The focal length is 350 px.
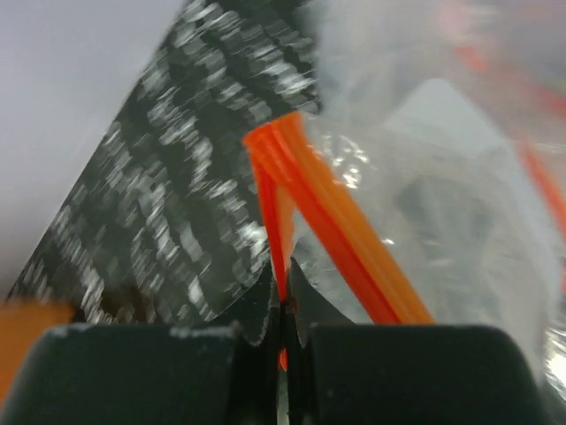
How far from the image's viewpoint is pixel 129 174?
564 mm

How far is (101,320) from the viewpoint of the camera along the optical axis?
0.582 m

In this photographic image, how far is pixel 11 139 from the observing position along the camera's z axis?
0.526 m

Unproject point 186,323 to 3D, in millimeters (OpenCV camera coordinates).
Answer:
(-139, 149, 479)

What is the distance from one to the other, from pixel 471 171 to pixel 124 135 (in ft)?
1.718

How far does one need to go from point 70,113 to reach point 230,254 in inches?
14.27

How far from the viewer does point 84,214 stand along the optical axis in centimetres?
62.6

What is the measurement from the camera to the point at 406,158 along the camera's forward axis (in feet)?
1.087

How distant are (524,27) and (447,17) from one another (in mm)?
67

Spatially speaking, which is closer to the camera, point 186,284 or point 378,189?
point 378,189

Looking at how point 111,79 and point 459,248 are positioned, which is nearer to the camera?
point 459,248

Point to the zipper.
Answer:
(327, 212)

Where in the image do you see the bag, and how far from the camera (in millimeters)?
(442, 194), 312 millimeters

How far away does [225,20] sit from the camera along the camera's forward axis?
18.63 inches

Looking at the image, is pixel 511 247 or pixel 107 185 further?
pixel 107 185

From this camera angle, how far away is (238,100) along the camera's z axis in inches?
17.82

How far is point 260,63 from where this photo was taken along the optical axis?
0.438 m

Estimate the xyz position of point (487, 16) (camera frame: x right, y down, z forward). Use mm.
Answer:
(182, -180, 309)

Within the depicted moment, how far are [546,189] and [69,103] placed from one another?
62.5cm
